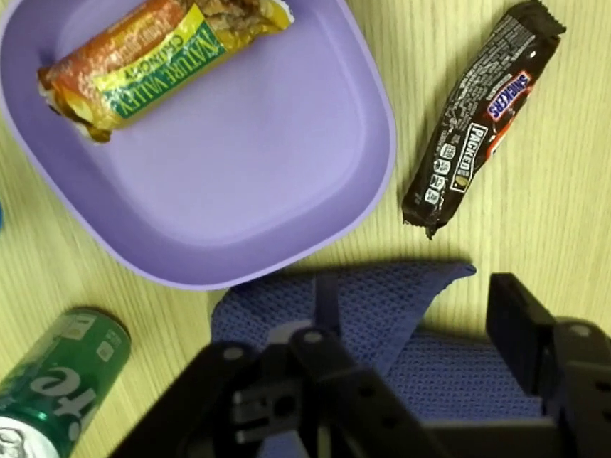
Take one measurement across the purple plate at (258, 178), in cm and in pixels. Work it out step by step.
True span ≈ 19.4 cm
Edges: (20, 145), (395, 145)
Span in pixels = 395 - 20 = 375 px
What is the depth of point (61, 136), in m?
0.288
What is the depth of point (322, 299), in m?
0.150
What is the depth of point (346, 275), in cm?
32.4
